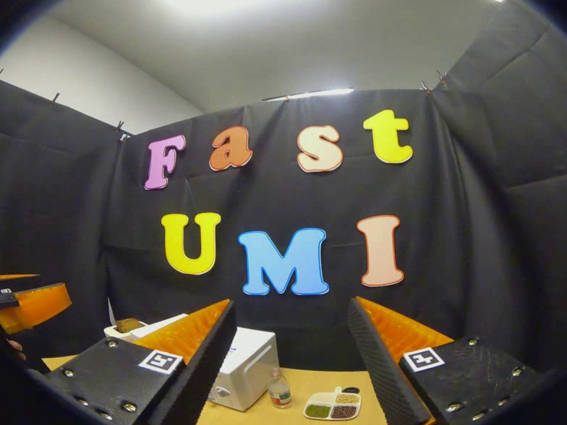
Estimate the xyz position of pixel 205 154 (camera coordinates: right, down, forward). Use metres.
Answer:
(-0.385, -0.319, 1.050)

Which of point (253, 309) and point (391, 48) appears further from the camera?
point (391, 48)

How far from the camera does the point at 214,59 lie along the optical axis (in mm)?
2005

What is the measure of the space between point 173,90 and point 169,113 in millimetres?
435

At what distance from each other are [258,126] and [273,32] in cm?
171.4

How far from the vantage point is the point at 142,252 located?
0.961 m

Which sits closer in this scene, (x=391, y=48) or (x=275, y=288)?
(x=275, y=288)

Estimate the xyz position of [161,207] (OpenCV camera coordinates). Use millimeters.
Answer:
(-599, -23, 1024)

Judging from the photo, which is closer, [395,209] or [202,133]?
[395,209]

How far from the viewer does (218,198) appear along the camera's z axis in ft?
3.164

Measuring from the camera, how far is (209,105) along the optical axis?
2.967m

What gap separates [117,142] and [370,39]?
8.452ft

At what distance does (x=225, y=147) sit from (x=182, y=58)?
2053 mm

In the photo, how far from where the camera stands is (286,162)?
93.7 cm

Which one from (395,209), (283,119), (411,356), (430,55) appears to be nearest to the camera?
(411,356)

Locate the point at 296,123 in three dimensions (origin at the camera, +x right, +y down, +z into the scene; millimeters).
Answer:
(59, -458, 983)

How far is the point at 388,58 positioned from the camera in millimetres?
1892

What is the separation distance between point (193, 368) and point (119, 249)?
1199 mm

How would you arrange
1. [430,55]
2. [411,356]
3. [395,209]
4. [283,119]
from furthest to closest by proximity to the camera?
[430,55] → [283,119] → [395,209] → [411,356]

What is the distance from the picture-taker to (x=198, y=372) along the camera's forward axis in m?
0.070

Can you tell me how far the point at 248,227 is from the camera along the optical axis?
900mm

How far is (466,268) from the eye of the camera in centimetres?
60.7

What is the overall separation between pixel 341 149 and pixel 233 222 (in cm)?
55.8
